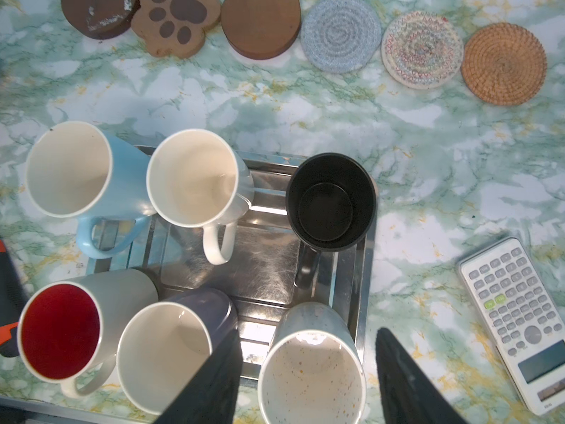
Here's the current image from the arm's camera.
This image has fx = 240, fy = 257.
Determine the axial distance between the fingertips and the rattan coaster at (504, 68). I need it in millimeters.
301 millimeters
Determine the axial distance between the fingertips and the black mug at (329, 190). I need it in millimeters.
219 millimeters
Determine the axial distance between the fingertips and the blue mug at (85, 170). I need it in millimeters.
181 millimeters
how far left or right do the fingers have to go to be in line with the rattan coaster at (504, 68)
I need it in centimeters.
26.8 centimeters right
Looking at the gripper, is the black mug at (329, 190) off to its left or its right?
Right
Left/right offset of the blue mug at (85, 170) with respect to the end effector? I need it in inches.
9.3 inches left
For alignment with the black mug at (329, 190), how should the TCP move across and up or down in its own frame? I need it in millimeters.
34 millimeters right, 30 millimeters down
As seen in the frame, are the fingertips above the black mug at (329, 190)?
No
